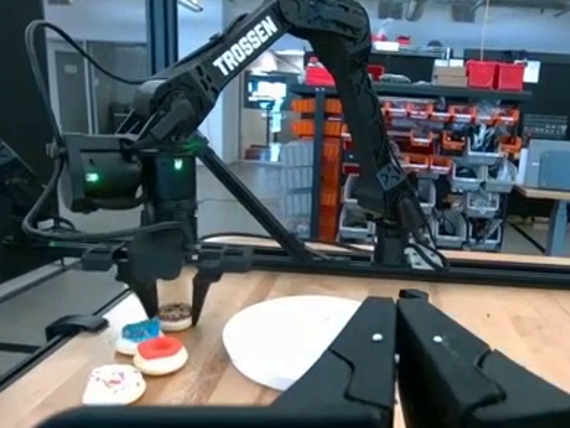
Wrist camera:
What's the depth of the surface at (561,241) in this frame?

226 centimetres

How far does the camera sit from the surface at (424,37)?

442 centimetres

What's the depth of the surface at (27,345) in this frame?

208 centimetres

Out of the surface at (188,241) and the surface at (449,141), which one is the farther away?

the surface at (449,141)

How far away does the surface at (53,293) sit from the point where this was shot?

264 centimetres

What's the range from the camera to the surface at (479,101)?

206 centimetres

